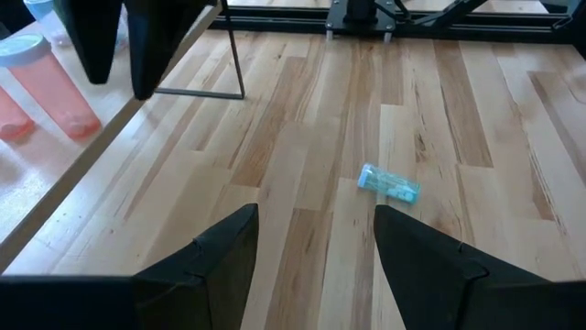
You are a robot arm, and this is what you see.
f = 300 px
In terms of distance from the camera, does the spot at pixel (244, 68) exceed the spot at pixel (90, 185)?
yep
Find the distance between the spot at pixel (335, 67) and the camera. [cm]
49.3 cm
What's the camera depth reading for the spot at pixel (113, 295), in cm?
3.4 cm
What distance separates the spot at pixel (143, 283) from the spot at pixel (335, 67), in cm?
49.9 cm
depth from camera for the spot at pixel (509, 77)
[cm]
44.9 cm
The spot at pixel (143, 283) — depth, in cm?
3.6 cm
